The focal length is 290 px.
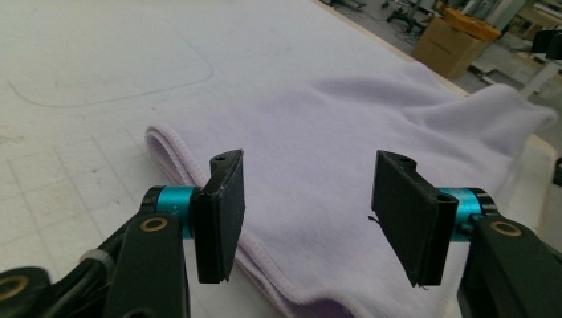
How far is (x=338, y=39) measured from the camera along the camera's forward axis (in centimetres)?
43.6

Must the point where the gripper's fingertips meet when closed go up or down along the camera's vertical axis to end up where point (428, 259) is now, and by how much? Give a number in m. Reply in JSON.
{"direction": "down", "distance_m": 0.017}

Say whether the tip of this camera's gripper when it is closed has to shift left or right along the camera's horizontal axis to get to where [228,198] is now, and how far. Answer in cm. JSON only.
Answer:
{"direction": "left", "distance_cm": 2.4}

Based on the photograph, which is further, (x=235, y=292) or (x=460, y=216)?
(x=235, y=292)

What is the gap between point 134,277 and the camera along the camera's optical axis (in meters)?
0.05

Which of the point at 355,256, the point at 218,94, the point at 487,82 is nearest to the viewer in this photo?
the point at 355,256

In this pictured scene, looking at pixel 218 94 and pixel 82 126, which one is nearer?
pixel 82 126

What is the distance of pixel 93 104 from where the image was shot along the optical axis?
0.19m

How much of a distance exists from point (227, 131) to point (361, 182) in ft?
0.34

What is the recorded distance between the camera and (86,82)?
205 millimetres

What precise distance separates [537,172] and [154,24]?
1.482 feet

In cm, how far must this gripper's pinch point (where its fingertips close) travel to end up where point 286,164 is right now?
9.1

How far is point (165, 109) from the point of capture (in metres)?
0.21

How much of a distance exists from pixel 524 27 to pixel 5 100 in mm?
4828

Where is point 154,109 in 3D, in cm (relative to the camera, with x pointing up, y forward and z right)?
(3.6, 20.7, -9.2)

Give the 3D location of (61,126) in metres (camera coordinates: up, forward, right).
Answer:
(0.020, 0.172, -0.133)

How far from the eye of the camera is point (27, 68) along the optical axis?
19.7cm

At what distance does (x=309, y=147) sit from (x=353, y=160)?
3.6cm

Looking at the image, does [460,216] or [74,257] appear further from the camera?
[74,257]

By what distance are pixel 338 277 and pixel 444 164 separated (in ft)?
0.55

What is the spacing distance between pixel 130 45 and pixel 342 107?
202 millimetres

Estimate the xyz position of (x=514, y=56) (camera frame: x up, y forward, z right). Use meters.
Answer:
(1.291, 3.587, 2.937)

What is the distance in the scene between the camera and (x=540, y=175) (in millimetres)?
322

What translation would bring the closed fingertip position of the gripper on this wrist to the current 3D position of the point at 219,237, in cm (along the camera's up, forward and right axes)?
(-1.2, -4.4, -2.5)

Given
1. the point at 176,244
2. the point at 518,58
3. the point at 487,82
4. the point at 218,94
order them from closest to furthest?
1. the point at 176,244
2. the point at 218,94
3. the point at 487,82
4. the point at 518,58

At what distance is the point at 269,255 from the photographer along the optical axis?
14.1 cm

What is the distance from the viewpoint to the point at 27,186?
141 mm
